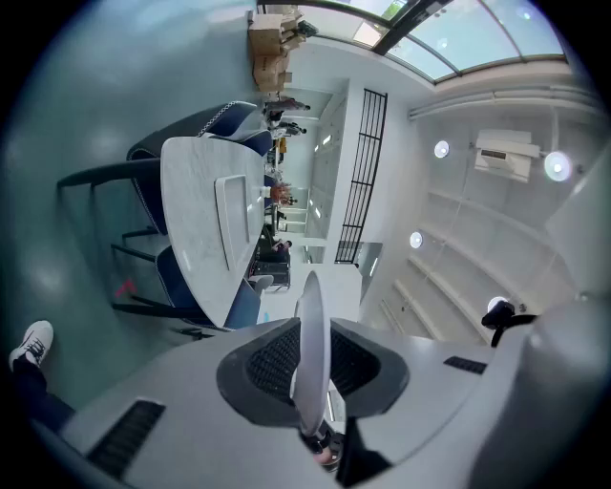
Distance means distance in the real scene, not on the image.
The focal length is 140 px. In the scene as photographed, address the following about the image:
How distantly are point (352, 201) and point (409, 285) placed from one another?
13.608 ft

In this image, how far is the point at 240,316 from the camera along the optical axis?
72.5cm

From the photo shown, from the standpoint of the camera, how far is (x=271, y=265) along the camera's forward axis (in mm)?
3804

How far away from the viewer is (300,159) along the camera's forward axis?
6072 millimetres

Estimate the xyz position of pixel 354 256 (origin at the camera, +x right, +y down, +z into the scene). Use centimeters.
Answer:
(182.4, 38.6, 545.8)

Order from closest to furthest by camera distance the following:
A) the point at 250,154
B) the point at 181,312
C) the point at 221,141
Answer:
the point at 221,141, the point at 181,312, the point at 250,154

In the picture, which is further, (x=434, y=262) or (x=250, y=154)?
(x=434, y=262)

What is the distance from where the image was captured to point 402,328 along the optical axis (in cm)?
491.6

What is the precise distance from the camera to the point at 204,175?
34.0cm

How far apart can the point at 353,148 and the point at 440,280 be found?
16.695ft

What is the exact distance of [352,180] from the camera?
4167 millimetres

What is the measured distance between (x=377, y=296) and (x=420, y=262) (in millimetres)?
2700

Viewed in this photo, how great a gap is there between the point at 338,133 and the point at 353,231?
10.831 feet

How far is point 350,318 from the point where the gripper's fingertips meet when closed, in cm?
383.7

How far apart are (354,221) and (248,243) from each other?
4515 millimetres

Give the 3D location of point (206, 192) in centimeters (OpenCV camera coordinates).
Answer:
(-30.1, -16.2, 36.5)

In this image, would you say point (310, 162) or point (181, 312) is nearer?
point (181, 312)

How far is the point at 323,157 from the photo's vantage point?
5.17m

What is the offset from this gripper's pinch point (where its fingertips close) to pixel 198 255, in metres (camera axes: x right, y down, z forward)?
(-0.315, -0.028, 0.238)

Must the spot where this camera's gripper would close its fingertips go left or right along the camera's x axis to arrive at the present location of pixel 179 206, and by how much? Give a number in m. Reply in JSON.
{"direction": "left", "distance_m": 0.300}

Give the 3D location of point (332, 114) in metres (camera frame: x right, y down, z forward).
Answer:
(0.890, -4.746, 4.054)

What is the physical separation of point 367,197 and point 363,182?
490mm

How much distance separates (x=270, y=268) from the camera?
368.0 centimetres

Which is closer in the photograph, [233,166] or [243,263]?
[233,166]

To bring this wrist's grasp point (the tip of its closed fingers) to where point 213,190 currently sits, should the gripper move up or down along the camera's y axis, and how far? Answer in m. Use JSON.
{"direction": "up", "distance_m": 0.235}

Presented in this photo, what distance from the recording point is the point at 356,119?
3.27m

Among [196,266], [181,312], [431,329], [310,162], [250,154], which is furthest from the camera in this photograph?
[310,162]
